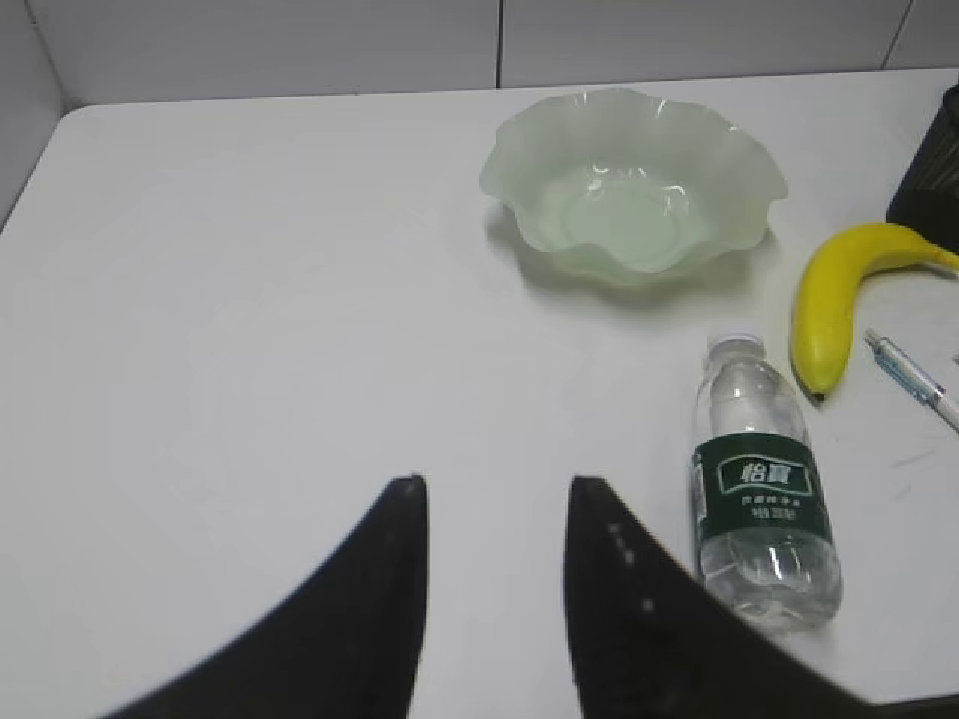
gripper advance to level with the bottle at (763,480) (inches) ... 7.9
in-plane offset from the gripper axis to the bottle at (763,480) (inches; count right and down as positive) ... 5.1, 4.5
